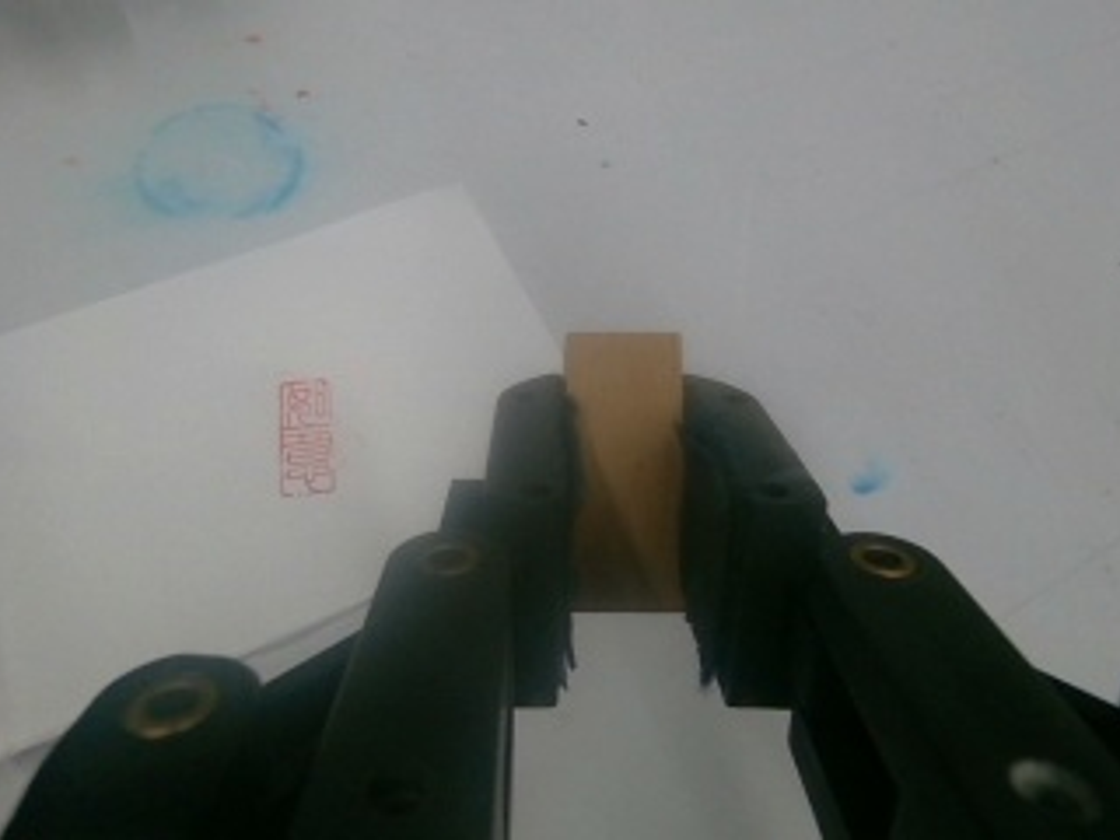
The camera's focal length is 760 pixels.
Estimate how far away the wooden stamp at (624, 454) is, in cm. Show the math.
Real span: about 3.8 cm
Endpoints: (624, 334), (624, 610)
Apparent span = 610 - 334 = 276 px
Distance from the camera = focal length * real span / apparent span = 760 * 3.8 / 276 = 10.5 cm
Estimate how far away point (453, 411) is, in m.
0.200
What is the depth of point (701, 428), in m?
0.095
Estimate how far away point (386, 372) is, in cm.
20.3
